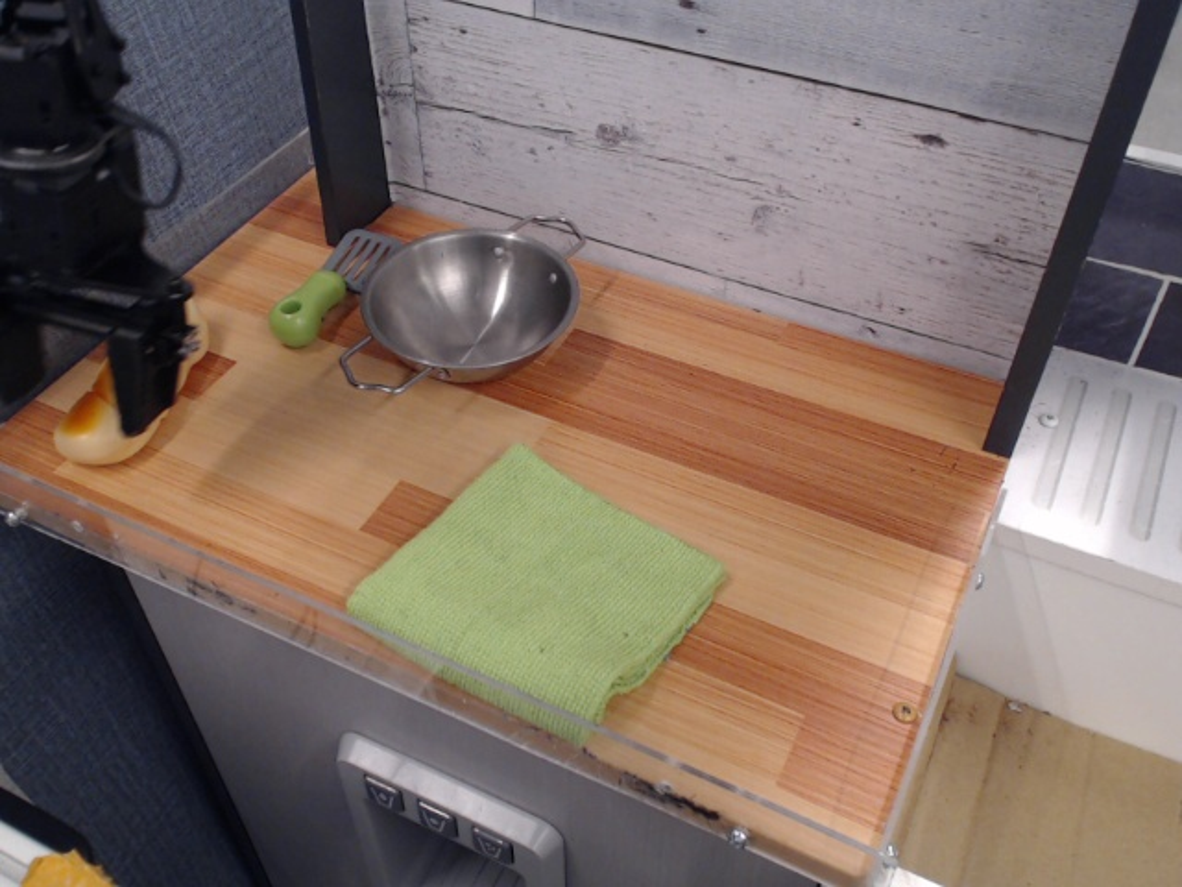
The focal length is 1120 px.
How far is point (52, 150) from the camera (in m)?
0.371
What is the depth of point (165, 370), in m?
0.435
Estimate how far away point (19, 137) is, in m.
0.367
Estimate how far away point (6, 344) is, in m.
0.428
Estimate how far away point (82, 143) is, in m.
0.379
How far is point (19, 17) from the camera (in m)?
0.372
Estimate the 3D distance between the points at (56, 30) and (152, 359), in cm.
11.4
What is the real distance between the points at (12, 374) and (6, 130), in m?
0.108
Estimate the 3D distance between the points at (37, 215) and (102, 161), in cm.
2.9
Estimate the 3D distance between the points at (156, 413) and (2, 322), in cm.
6.4
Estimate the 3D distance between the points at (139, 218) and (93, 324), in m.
0.044
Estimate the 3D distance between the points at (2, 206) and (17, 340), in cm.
6.8
